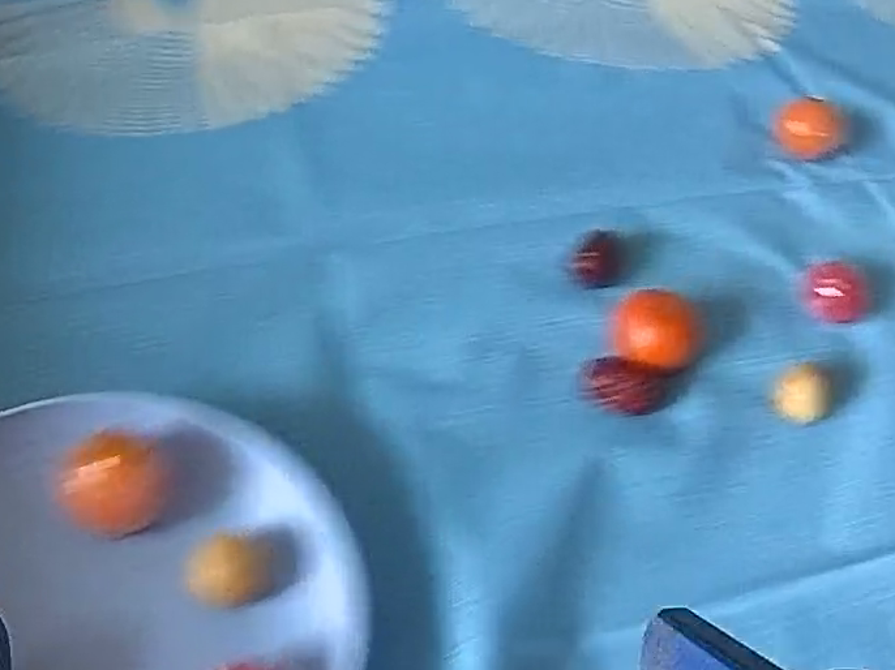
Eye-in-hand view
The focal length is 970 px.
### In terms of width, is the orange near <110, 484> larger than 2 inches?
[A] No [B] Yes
A

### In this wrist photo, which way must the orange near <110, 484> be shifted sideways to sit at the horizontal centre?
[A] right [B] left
A

